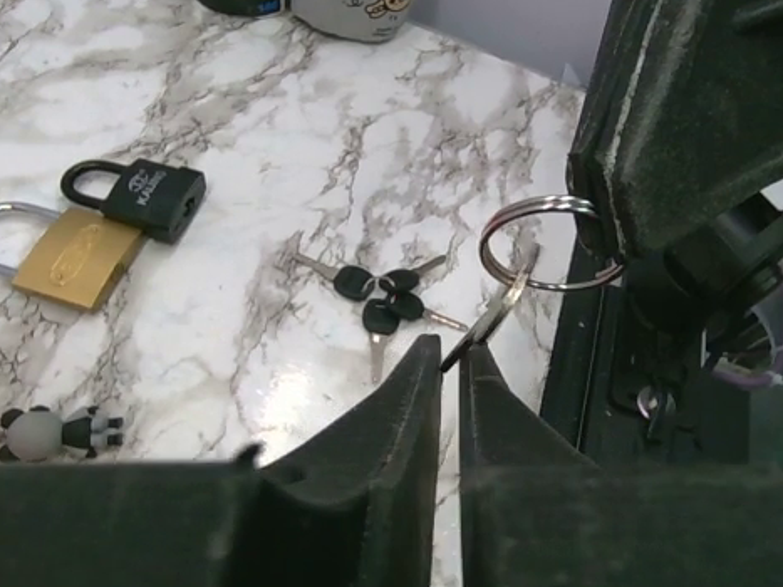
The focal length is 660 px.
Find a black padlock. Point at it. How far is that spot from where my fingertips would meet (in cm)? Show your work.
Where the fingertips would meet: at (450, 354), depth ~ 14.9 cm
Black padlock: at (156, 197), depth ~ 44.5 cm
Ahead = object depth - fingertip depth = 44.5 - 14.9 = 29.6 cm
Right of the fingertips ~ -21.3 cm
Down from the fingertips ~ -6.9 cm
Straight-line distance = sqrt(ahead**2 + right**2 + down**2) = sqrt(29.6**2 + (-21.3)**2 + (-6.9)**2) = 37.1 cm
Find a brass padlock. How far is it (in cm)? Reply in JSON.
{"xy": [84, 250], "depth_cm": 41.8}
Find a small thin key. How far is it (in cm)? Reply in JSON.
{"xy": [401, 280], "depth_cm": 48.0}
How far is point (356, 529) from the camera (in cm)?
6.2
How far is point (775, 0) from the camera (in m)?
0.094
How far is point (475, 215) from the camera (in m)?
0.549
